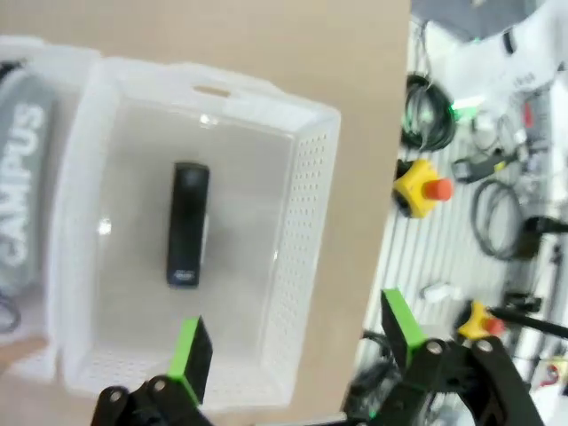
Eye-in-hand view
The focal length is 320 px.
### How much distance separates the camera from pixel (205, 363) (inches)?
5.0

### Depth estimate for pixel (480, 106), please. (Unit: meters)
0.523

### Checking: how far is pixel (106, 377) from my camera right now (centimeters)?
23.8

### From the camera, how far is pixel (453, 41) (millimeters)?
576

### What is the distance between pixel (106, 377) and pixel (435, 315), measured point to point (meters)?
0.614

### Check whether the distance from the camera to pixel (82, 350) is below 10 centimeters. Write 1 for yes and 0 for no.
0

